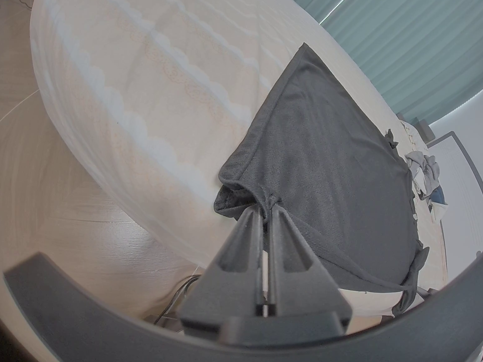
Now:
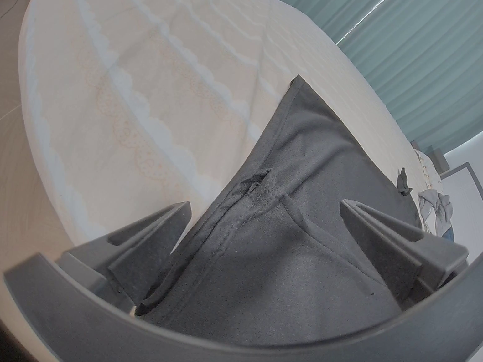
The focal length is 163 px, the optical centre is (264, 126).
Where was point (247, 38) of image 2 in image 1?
[244, 15]
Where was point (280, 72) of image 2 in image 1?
[275, 42]
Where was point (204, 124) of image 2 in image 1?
[228, 71]
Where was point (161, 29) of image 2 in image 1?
[179, 6]
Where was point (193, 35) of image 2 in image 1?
[204, 12]
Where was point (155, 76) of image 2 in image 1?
[186, 38]
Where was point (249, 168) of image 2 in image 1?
[265, 102]
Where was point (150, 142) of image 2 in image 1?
[193, 79]
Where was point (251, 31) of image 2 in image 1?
[246, 10]
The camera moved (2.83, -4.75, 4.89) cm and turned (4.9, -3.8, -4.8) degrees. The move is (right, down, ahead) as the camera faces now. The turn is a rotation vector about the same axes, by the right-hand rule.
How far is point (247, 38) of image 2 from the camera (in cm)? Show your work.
In image 1: (244, 15)
Lens distortion: too large to triangulate
Estimated depth ≈ 26.7 cm
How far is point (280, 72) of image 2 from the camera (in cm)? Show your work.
In image 1: (275, 42)
Lens distortion: too large to triangulate
Estimated depth ≈ 27.0 cm
